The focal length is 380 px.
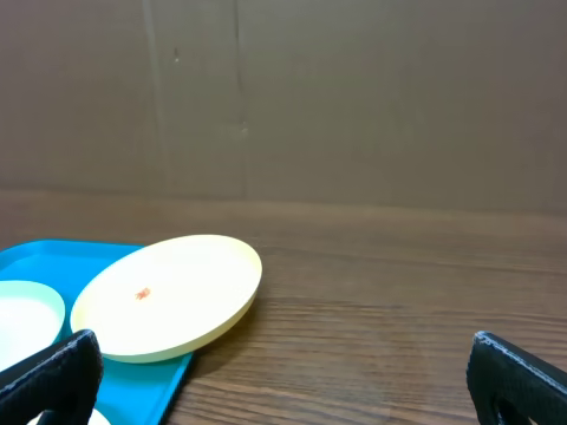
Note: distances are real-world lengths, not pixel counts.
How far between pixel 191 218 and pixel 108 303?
0.230 meters

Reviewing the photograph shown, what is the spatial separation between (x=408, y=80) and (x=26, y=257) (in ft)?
1.843

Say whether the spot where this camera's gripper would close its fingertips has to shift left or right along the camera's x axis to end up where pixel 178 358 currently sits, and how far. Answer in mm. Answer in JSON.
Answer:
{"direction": "left", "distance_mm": 90}

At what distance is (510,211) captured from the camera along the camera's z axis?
0.583 m

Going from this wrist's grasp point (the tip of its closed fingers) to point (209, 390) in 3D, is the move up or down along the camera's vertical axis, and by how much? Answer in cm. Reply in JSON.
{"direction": "down", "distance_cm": 10.7}

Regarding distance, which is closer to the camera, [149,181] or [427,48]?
[427,48]

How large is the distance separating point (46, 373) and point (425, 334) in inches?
13.52

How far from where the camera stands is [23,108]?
26.39 inches

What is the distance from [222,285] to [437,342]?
216 millimetres

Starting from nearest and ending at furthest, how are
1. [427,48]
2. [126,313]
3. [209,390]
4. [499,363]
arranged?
[499,363]
[209,390]
[126,313]
[427,48]

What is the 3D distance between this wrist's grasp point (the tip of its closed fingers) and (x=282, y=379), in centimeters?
24.1

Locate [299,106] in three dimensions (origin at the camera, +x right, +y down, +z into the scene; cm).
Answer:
(2.4, -16.0, 58.0)

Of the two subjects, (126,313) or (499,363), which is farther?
(126,313)

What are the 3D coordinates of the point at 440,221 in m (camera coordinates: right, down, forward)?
(0.230, 0.013, 0.564)

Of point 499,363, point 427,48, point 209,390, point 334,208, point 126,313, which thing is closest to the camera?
point 499,363

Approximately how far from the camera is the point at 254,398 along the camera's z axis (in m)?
0.297

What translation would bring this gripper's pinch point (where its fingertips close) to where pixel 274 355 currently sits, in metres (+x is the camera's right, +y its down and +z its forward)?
(-0.007, 0.092, 0.242)

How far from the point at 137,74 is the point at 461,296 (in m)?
0.560

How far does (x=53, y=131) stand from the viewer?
677 mm

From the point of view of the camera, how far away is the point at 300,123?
59.0 centimetres

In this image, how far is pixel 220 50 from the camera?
569 mm

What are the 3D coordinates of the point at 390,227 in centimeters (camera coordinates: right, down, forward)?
(15.4, 2.1, 55.2)

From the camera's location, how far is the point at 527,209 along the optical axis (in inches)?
22.70

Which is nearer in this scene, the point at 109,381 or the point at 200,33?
the point at 109,381

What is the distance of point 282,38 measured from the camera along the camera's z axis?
0.546 metres

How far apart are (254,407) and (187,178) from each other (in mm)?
450

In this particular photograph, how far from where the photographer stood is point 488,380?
86 millimetres
